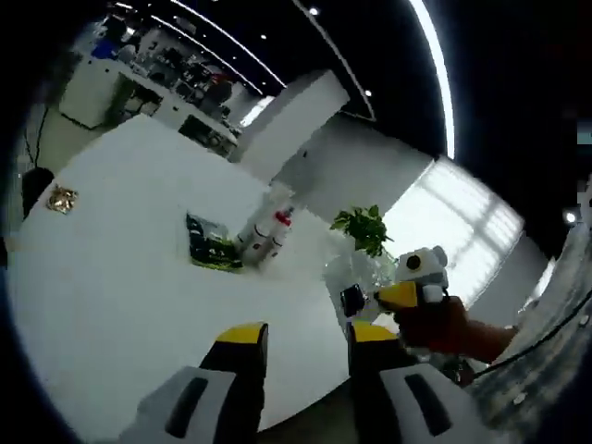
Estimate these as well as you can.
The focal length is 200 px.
> Quick one: depth of the green plant at pixel column 363, row 228, in feet?
~3.7 ft
> depth from camera for point column 324, row 157
I need it in feet.
~10.9 ft
> camera distance: point column 451, row 153 less than point column 327, row 128?
Yep
> depth of point column 406, row 187 relative to point column 339, row 349, how much more
I need it in feet.
~6.7 ft
> Can you tell how far point column 323, row 84 is from the camera, in feet?
~7.3 ft
> What depth would a depth sensor at the camera report for point column 275, row 113, in feet?
~7.8 ft
> Kindly provide the distance between point column 275, row 113 and the green plant at pixel column 363, row 228. I need it in feet.
~7.3 ft
